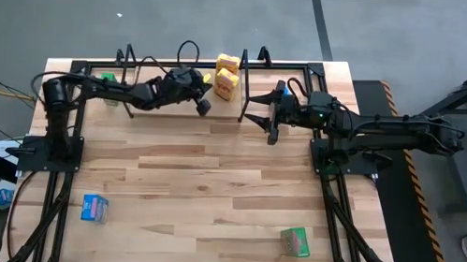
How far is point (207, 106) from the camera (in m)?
0.93
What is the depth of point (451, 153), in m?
0.73
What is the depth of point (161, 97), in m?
0.87
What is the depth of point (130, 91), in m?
0.82
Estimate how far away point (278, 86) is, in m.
0.84
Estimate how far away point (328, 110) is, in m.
0.73
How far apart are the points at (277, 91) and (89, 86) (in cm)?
50.5
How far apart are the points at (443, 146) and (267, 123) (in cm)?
41.2
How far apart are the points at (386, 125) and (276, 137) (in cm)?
27.1
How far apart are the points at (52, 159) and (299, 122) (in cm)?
75.8
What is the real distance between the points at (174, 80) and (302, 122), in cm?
36.9
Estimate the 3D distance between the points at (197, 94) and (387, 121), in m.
0.53
